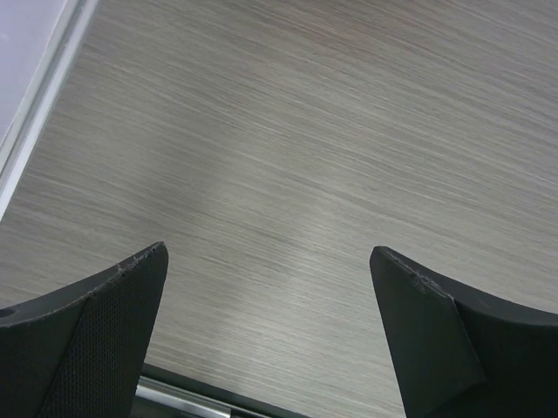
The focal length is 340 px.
Need depth of the point at (70,194) from the camera. [centimetres] Roughly is fine.
34

Straight-line distance, the point at (458,45) to the point at (423,61), in centimetres? Roughly is fine.
5

Estimate how far from the lens the point at (77,248) is. [centimetres] Roughly is fine.
34

